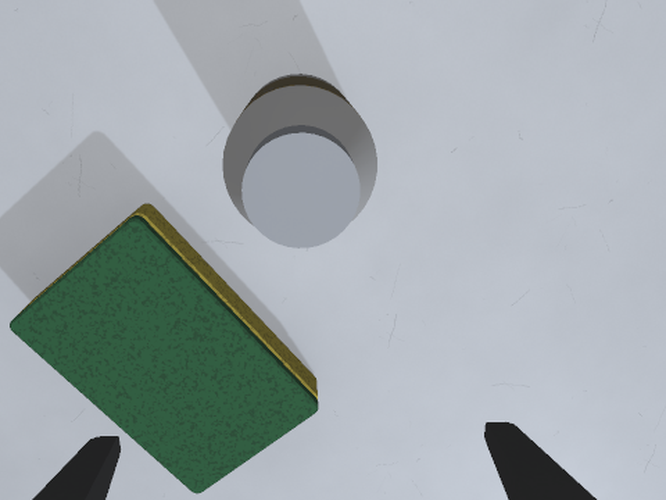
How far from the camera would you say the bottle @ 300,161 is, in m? 0.146 metres.
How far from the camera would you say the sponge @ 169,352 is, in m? 0.240 metres.
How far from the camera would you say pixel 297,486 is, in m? 0.298 metres.
